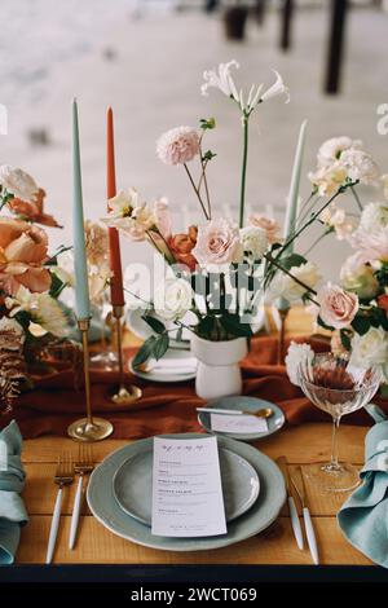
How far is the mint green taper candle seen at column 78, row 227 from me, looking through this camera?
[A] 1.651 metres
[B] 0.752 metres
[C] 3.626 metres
[A]
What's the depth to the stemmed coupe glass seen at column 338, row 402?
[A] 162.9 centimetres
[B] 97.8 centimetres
[A]
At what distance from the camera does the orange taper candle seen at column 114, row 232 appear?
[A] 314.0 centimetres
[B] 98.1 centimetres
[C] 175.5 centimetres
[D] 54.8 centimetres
[C]
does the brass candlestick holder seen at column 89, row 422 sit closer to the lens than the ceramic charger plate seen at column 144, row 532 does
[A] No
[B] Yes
[A]
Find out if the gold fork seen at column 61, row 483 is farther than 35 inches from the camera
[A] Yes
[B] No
[A]
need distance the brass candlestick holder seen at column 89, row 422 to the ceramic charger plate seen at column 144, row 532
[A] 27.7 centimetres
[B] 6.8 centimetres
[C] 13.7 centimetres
[A]
